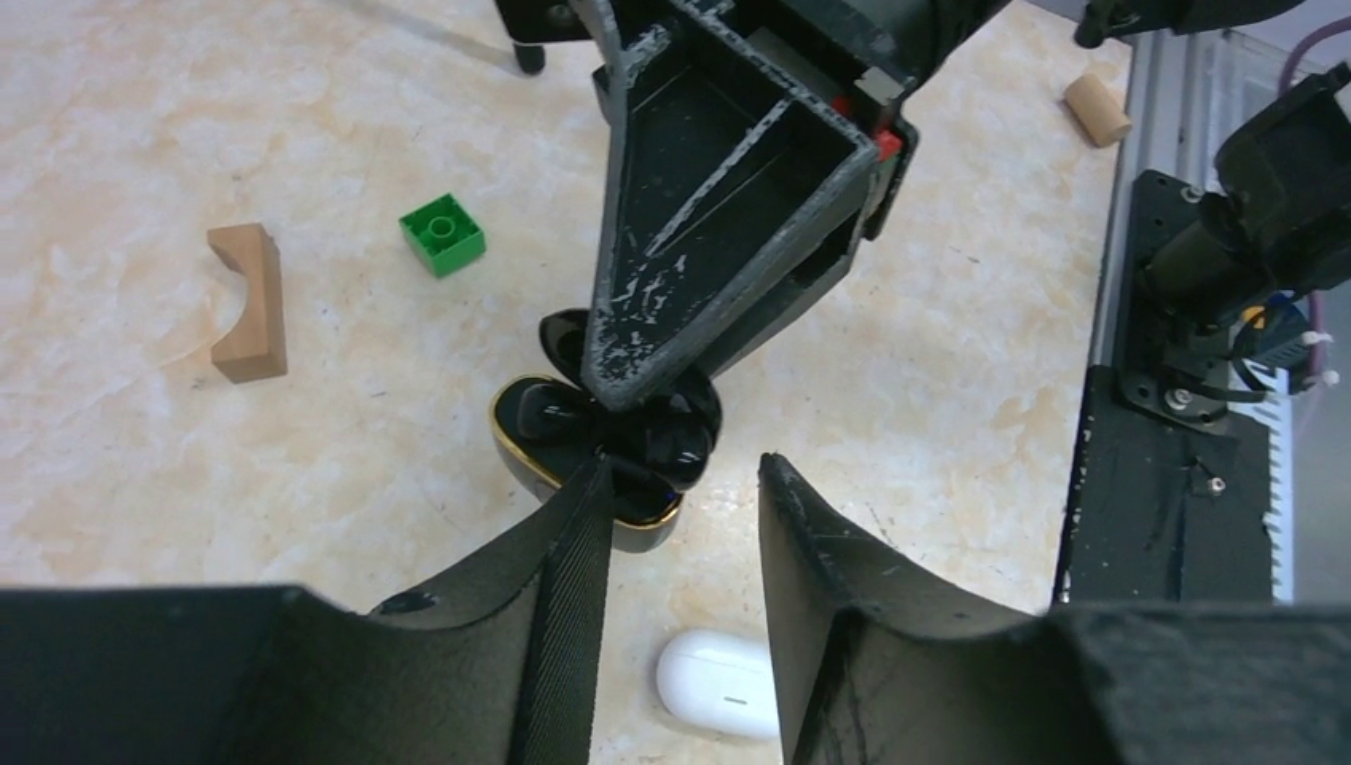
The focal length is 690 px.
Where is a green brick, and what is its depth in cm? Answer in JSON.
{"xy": [443, 235], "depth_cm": 37.3}
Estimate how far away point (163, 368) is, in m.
0.33
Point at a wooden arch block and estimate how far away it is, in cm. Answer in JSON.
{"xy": [250, 349], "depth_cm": 31.7}
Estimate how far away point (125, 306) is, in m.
0.34
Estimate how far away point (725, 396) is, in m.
0.38
